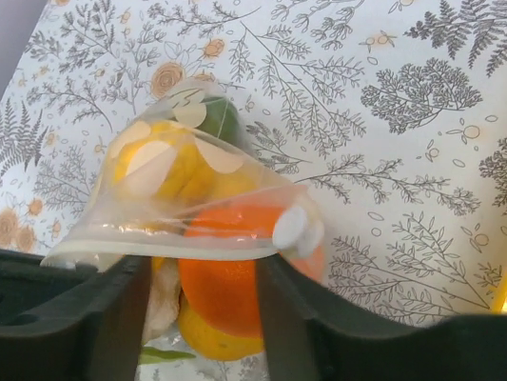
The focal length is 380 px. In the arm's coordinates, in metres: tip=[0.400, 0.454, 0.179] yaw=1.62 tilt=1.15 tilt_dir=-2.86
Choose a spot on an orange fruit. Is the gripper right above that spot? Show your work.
Orange fruit: at (225, 276)
Spot straight below the gripper: (203, 252)
Error right in the image ≈ 0.003 m
Error up in the image ≈ -0.009 m
Image right, in the arm's axes = (cos(yaw), sin(yaw)) = (cos(1.62), sin(1.62)) = (-0.049, 0.999)
Image up, in the arm's axes = (-sin(yaw), cos(yaw)) = (-0.999, -0.049)
Move = error right · image right + error up · image up = 0.003 · (-0.049, 0.999) + (-0.009) · (-0.999, -0.049) = (0.009, 0.003) m
Goal = tip + move = (0.400, 0.454) + (0.009, 0.003) = (0.409, 0.457) m
Length of the move = √(0.009² + 0.003²) = 0.009 m
Lined up (within 0.02 m)? 0.009 < 0.02, so yes
